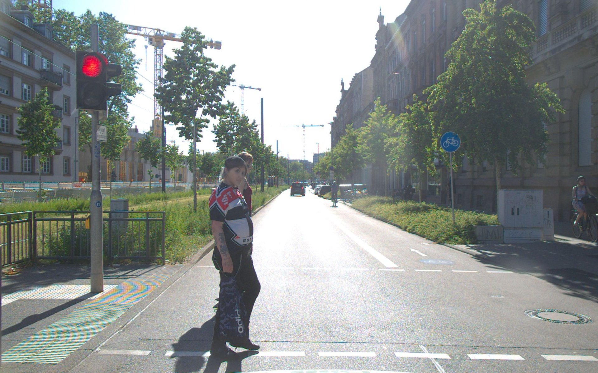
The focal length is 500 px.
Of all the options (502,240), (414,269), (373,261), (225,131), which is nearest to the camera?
(414,269)

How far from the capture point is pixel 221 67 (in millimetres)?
16663

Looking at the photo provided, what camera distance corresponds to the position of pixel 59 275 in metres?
8.30

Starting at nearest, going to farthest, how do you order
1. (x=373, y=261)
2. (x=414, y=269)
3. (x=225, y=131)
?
(x=414, y=269) < (x=373, y=261) < (x=225, y=131)

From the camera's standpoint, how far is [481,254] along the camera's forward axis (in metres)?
11.8

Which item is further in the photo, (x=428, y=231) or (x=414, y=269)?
(x=428, y=231)

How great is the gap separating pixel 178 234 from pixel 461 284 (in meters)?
6.95

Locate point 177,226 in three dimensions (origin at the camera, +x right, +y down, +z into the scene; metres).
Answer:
(-3.24, 1.04, 12.87)

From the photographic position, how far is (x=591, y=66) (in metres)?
18.2

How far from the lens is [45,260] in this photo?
9467 mm

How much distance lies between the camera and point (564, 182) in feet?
65.0

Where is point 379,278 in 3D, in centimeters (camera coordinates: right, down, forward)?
(129, 154, 859)

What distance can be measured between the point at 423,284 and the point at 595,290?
264 cm

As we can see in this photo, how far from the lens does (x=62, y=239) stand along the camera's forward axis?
10.0m

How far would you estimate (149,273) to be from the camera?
27.7 feet

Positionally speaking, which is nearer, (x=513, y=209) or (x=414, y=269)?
(x=414, y=269)

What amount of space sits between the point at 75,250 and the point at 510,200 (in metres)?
11.3

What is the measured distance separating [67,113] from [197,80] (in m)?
45.5

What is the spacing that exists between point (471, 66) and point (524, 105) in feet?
6.42

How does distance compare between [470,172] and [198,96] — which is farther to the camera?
[470,172]

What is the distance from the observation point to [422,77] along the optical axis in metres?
43.1

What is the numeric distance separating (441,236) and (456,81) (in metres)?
4.73

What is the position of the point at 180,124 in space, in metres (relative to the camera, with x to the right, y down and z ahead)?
(-4.24, -1.94, 17.20)
